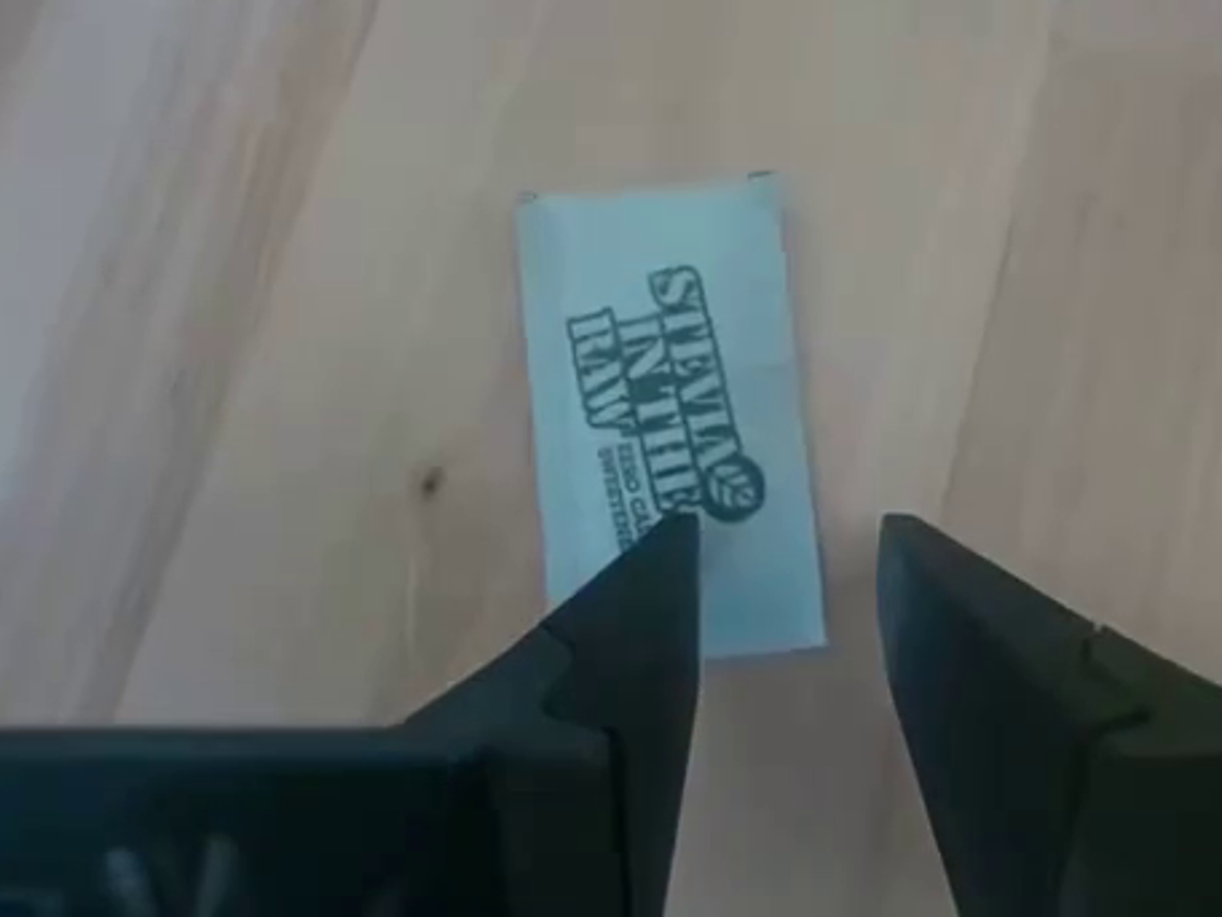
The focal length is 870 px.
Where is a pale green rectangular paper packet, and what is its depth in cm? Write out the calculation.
Pixel: (655, 264)
Opposite edges: (536, 434), (800, 410)
Size in pixels = √((800 − 536)² + (434 − 410)²) = 265 px
Real size ≈ 3.5 cm
Distance from the camera = focal length × real size ÷ size in pixels = 870 × 3.5 ÷ 265 = 11.5 cm
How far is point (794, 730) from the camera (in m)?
0.109
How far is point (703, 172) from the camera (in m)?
0.121
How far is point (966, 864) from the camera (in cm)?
7.9
